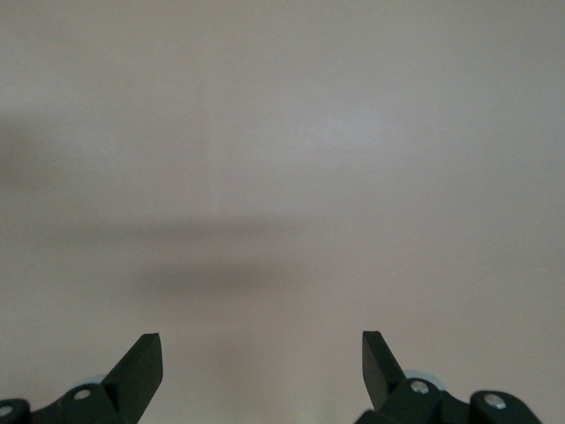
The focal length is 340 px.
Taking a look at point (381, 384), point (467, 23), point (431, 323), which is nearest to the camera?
point (381, 384)

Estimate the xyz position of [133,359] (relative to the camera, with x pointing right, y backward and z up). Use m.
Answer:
(-0.056, -0.126, -0.054)

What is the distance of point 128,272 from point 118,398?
539 mm

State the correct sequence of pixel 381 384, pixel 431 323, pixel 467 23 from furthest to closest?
pixel 431 323 > pixel 467 23 > pixel 381 384

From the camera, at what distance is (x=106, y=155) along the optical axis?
57.6 centimetres

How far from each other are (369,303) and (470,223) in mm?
220

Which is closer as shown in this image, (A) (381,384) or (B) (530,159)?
(A) (381,384)

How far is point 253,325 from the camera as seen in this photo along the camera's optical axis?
61.3 cm

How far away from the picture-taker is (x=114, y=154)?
0.575m

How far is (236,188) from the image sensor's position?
0.581 meters

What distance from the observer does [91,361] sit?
2.064ft

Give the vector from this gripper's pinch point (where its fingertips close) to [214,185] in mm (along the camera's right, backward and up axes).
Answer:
(-107, -417, 106)

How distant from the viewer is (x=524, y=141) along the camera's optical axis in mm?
554

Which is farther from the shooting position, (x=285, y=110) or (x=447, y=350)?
(x=447, y=350)

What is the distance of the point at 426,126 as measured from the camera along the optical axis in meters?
0.556

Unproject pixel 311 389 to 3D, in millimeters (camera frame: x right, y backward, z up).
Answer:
(49, -627, -324)

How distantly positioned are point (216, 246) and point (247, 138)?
19.2 centimetres

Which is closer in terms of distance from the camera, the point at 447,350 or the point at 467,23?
the point at 467,23

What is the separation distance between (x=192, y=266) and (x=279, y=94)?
32.8 cm

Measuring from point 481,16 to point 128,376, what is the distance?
660 mm

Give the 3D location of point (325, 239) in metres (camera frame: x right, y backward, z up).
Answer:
(0.070, -0.589, -0.045)

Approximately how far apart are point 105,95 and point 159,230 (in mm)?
241

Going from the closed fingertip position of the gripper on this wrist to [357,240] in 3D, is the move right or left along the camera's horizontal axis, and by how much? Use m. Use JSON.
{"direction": "right", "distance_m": 0.135}

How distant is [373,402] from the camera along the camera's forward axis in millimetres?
135

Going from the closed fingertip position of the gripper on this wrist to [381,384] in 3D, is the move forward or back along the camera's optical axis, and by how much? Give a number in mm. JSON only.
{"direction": "back", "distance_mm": 44}

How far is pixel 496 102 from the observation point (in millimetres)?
547

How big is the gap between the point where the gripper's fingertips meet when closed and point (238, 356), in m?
0.506
